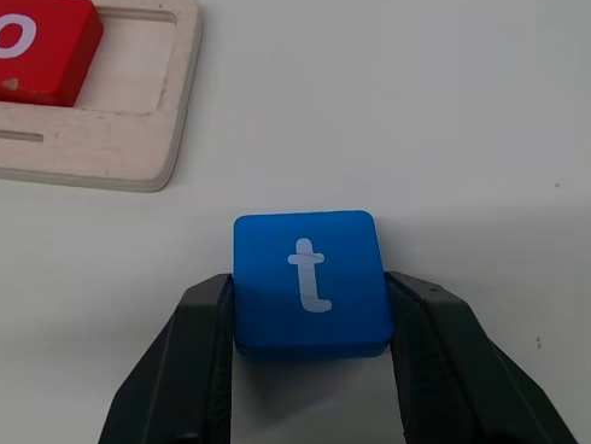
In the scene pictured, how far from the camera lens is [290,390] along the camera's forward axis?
10.8 centimetres

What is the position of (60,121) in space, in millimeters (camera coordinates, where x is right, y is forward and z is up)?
(-62, 123, 27)

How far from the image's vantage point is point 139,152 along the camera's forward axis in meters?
0.123

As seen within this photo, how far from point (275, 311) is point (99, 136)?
6.9 cm

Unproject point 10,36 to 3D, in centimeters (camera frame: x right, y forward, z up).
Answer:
(-7.6, 12.3, 5.0)

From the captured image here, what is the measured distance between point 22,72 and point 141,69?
3.2 cm

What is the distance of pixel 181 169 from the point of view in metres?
0.128

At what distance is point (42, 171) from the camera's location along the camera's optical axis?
0.394ft

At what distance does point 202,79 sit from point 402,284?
0.085 m

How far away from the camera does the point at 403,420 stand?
0.086 meters

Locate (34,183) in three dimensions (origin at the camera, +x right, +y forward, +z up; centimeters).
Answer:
(-6.9, 12.1, 1.0)

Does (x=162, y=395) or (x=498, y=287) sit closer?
(x=162, y=395)

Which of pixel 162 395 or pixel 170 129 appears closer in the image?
pixel 162 395

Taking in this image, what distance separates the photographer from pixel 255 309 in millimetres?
94

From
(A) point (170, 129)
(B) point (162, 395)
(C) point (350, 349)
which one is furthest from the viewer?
(A) point (170, 129)

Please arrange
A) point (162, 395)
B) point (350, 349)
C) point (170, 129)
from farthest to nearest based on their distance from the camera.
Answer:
point (170, 129)
point (350, 349)
point (162, 395)

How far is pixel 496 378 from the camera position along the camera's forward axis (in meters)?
0.066

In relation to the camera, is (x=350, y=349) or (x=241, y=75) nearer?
(x=350, y=349)

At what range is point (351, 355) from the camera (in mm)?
98

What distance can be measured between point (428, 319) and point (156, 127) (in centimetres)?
8.7

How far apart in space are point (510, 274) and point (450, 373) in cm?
6.7

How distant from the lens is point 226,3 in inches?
5.92

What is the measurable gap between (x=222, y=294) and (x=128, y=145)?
0.194ft
